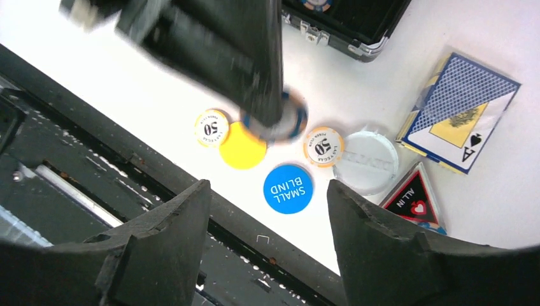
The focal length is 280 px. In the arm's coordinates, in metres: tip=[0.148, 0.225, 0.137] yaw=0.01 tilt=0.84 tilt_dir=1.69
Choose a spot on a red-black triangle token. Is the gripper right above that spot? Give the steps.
Red-black triangle token: pixel (409, 202)
Where the gripper would land: (286, 162)
Gap right in the image ≈ 0.120 m
Gap up in the image ≈ -0.037 m
Image right, in the arm's axes = (cos(yaw), sin(yaw)) = (cos(0.01), sin(0.01)) = (1.000, 0.010)
Image up, in the arm's axes = (-sin(yaw), cos(yaw)) = (-0.010, 1.000)
Move = gap right * image right + gap up * image up = 0.120 * (1.000, 0.010) + (-0.037) * (-0.010, 1.000) = (0.120, -0.036) m
Target = tip + move = (0.148, 0.225) + (0.120, -0.036) = (0.268, 0.189) m
Length of the move = sqrt(0.120^2 + (-0.036)^2) = 0.125 m
Lined up (within 0.02 m)? 0.125 >= 0.02, so no
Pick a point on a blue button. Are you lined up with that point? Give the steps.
Blue button: pixel (287, 187)
Where the gripper would land: (286, 162)
Gap right in the image ≈ 0.002 m
Gap up in the image ≈ -0.025 m
Image right, in the arm's axes = (cos(yaw), sin(yaw)) = (cos(0.01), sin(0.01)) = (1.000, 0.010)
Image up, in the arm's axes = (-sin(yaw), cos(yaw)) = (-0.010, 1.000)
Move = gap right * image right + gap up * image up = 0.002 * (1.000, 0.010) + (-0.025) * (-0.010, 1.000) = (0.002, -0.025) m
Target = tip + move = (0.148, 0.225) + (0.002, -0.025) = (0.150, 0.200) m
Length of the move = sqrt(0.002^2 + (-0.025)^2) = 0.025 m
Lined up (within 0.02 m)? 0.025 >= 0.02, so no
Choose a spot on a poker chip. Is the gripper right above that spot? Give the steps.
Poker chip: pixel (323, 141)
Where the gripper would land: (286, 162)
Gap right in the image ≈ 0.036 m
Gap up in the image ≈ 0.021 m
Image right, in the arm's axes = (cos(yaw), sin(yaw)) = (cos(0.01), sin(0.01)) = (1.000, 0.010)
Image up, in the arm's axes = (-sin(yaw), cos(yaw)) = (-0.010, 1.000)
Move = gap right * image right + gap up * image up = 0.036 * (1.000, 0.010) + 0.021 * (-0.010, 1.000) = (0.036, 0.021) m
Target = tip + move = (0.148, 0.225) + (0.036, 0.021) = (0.184, 0.246) m
Length of the move = sqrt(0.036^2 + 0.021^2) = 0.042 m
Lined up (within 0.02 m)? 0.042 >= 0.02, so no
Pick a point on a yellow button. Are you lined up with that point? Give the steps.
Yellow button: pixel (242, 150)
Where the gripper would land: (286, 162)
Gap right in the image ≈ -0.045 m
Gap up in the image ≈ 0.012 m
Image right, in the arm's axes = (cos(yaw), sin(yaw)) = (cos(0.01), sin(0.01)) = (1.000, 0.010)
Image up, in the arm's axes = (-sin(yaw), cos(yaw)) = (-0.010, 1.000)
Move = gap right * image right + gap up * image up = -0.045 * (1.000, 0.010) + 0.012 * (-0.010, 1.000) = (-0.045, 0.012) m
Target = tip + move = (0.148, 0.225) + (-0.045, 0.012) = (0.103, 0.237) m
Length of the move = sqrt((-0.045)^2 + 0.012^2) = 0.047 m
Lined up (within 0.02 m)? 0.047 >= 0.02, so no
